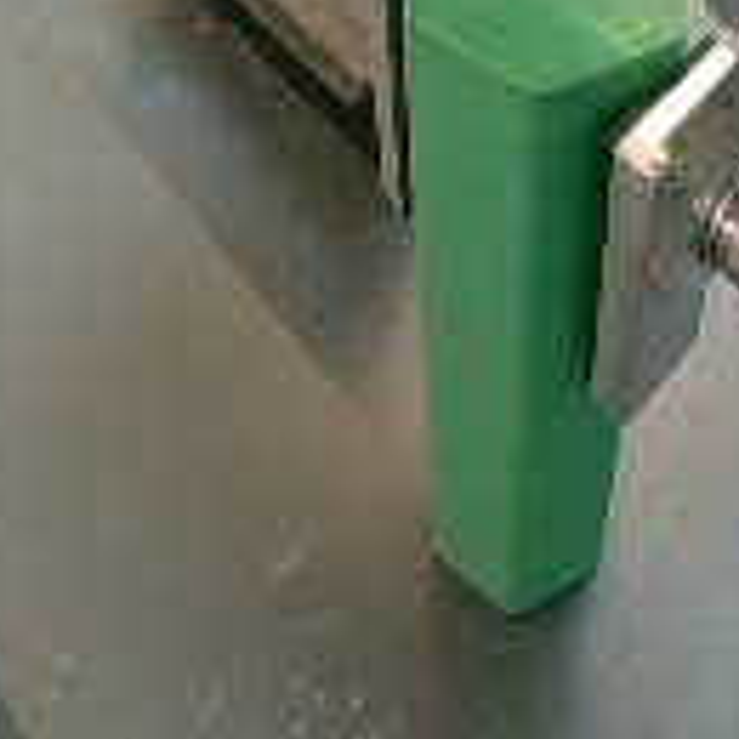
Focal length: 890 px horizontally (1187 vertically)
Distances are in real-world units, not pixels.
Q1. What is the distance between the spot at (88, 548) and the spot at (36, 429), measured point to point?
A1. 2.9 cm.

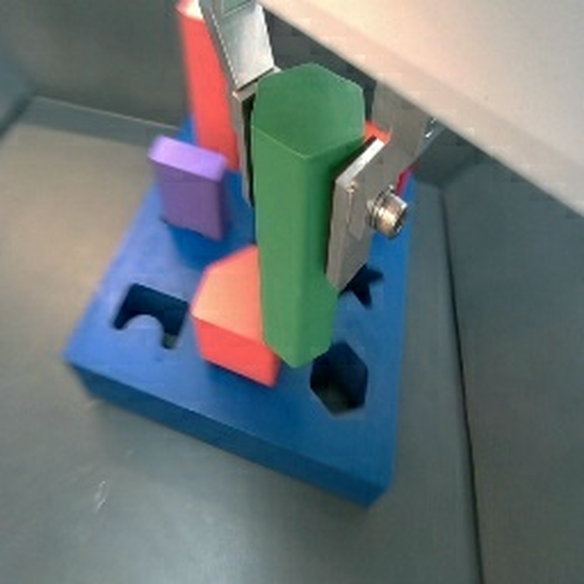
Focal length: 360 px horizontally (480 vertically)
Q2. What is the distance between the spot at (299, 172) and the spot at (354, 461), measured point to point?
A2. 16.2 cm.

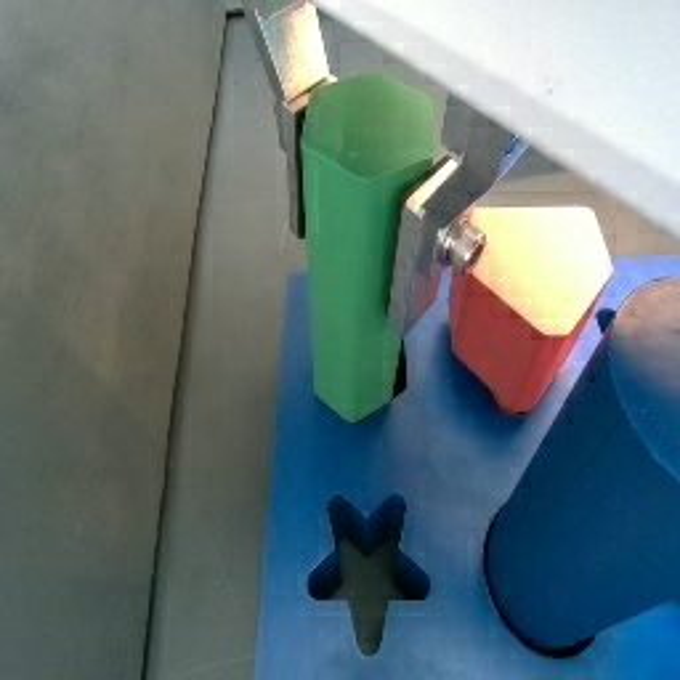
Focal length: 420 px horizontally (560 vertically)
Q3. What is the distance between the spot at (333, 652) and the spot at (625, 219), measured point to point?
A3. 30.3 cm.

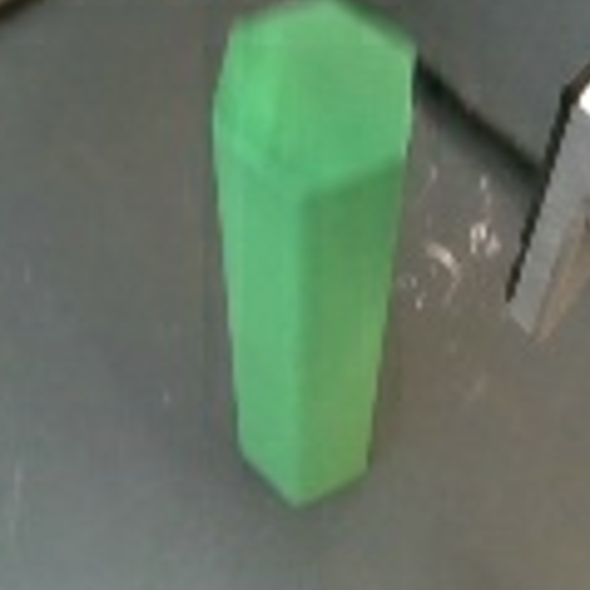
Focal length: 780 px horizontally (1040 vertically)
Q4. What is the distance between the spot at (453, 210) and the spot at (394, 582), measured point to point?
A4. 10.0 cm.

